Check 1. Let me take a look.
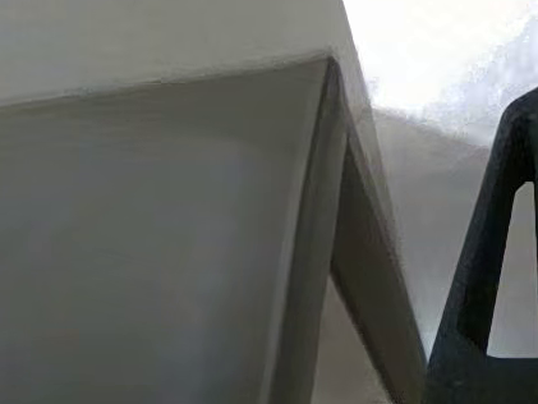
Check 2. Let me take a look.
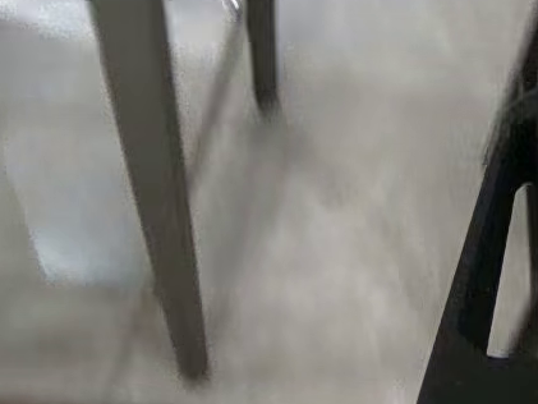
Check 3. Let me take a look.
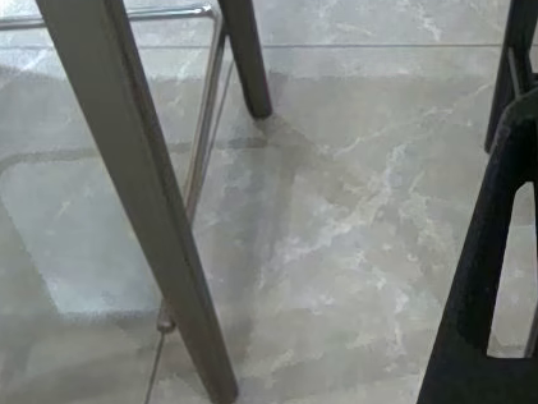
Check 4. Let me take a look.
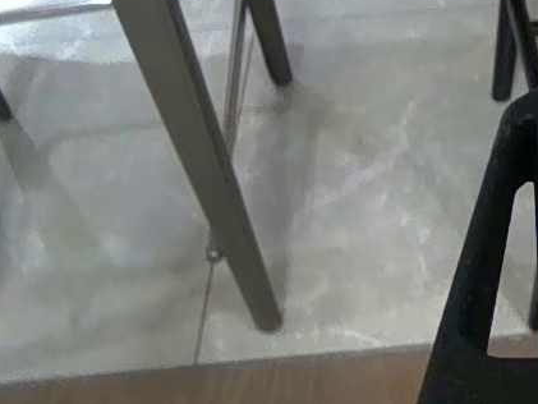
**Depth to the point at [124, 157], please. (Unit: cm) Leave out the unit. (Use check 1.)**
45.6

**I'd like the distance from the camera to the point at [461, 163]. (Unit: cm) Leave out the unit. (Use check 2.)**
106.9

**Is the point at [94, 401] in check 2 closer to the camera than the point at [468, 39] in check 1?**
yes

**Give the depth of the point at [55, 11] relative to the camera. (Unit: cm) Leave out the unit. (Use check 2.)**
129.5

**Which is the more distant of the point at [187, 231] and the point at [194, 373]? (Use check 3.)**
point at [194, 373]

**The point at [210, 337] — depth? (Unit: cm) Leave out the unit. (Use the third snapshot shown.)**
78.1

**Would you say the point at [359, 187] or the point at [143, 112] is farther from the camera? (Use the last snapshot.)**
point at [143, 112]

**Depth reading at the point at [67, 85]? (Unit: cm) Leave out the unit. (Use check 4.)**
131.0

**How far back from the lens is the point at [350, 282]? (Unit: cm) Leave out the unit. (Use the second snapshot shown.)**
95.1

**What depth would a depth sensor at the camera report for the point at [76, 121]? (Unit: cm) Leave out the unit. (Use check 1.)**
49.5

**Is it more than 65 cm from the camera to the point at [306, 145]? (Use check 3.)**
yes

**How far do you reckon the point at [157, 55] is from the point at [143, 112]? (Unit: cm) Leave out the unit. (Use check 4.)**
56.5

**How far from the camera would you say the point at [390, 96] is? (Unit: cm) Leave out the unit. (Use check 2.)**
115.9

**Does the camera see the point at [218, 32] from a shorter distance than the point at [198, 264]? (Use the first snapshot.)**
no

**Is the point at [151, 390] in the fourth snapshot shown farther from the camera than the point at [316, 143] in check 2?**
no

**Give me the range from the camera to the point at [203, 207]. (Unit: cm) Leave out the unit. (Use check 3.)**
105.0

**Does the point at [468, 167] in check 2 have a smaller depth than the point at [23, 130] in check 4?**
yes

